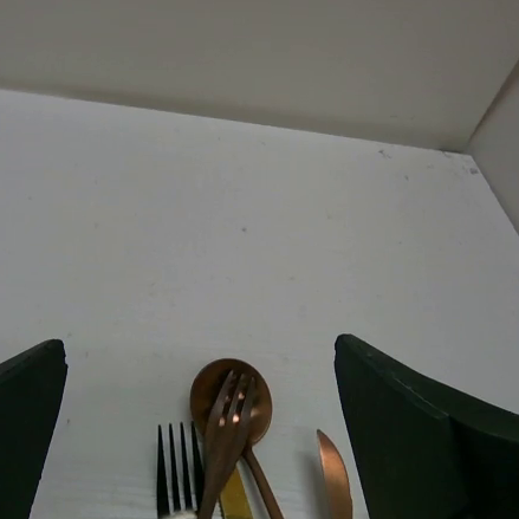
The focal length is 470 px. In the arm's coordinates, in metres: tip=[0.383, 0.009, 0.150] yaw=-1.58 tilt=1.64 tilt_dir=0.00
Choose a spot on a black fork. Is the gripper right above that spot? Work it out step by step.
Black fork: pixel (176, 485)
Where the gripper would land: (175, 493)
Gap right in the picture ≈ 0.001 m
Gap up in the picture ≈ 0.004 m
Picture right, in the arm's axes = (cos(yaw), sin(yaw)) = (cos(-1.58), sin(-1.58)) = (-0.009, -1.000)
Picture up, in the arm's axes = (-sin(yaw), cos(yaw)) = (1.000, -0.009)
Move = gap right × picture right + gap up × picture up = 0.001 × (-0.009, -1.000) + 0.004 × (1.000, -0.009) = (0.004, -0.001) m
New position = tip + move = (0.383, 0.009) + (0.004, -0.001) = (0.387, 0.008) m
Distance to move = √(0.004² + (-0.001)²) = 0.004 m
Lined up (within 0.02 m)? 0.004 < 0.02, so yes
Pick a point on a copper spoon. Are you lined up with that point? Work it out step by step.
Copper spoon: pixel (263, 409)
Where the gripper would land: (175, 493)
Gap right in the picture ≈ 0.047 m
Gap up in the picture ≈ 0.044 m
Picture right, in the arm's axes = (cos(yaw), sin(yaw)) = (cos(-1.58), sin(-1.58)) = (-0.009, -1.000)
Picture up, in the arm's axes = (-sin(yaw), cos(yaw)) = (1.000, -0.009)
Move = gap right × picture right + gap up × picture up = 0.047 × (-0.009, -1.000) + 0.044 × (1.000, -0.009) = (0.044, -0.047) m
New position = tip + move = (0.383, 0.009) + (0.044, -0.047) = (0.427, -0.038) m
Distance to move = √(0.044² + (-0.047)²) = 0.064 m
Lined up (within 0.02 m)? 0.064 ≥ 0.02, so no
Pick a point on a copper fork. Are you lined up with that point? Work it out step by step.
Copper fork: pixel (228, 439)
Where the gripper would land: (175, 493)
Gap right in the picture ≈ 0.027 m
Gap up in the picture ≈ 0.026 m
Picture right, in the arm's axes = (cos(yaw), sin(yaw)) = (cos(-1.58), sin(-1.58)) = (-0.009, -1.000)
Picture up, in the arm's axes = (-sin(yaw), cos(yaw)) = (1.000, -0.009)
Move = gap right × picture right + gap up × picture up = 0.027 × (-0.009, -1.000) + 0.026 × (1.000, -0.009) = (0.026, -0.027) m
New position = tip + move = (0.383, 0.009) + (0.026, -0.027) = (0.409, -0.018) m
Distance to move = √(0.026² + (-0.027)²) = 0.037 m
Lined up (within 0.02 m)? 0.037 ≥ 0.02, so no
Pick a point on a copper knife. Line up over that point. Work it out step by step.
Copper knife: pixel (335, 485)
Where the gripper would land: (175, 493)
Gap right in the picture ≈ 0.085 m
Gap up in the picture ≈ 0.007 m
Picture right, in the arm's axes = (cos(yaw), sin(yaw)) = (cos(-1.58), sin(-1.58)) = (-0.009, -1.000)
Picture up, in the arm's axes = (-sin(yaw), cos(yaw)) = (1.000, -0.009)
Move = gap right × picture right + gap up × picture up = 0.085 × (-0.009, -1.000) + 0.007 × (1.000, -0.009) = (0.006, -0.085) m
New position = tip + move = (0.383, 0.009) + (0.006, -0.085) = (0.389, -0.076) m
Distance to move = √(0.006² + (-0.085)²) = 0.085 m
Lined up before moving (within 0.02 m)? 0.085 ≥ 0.02, so no
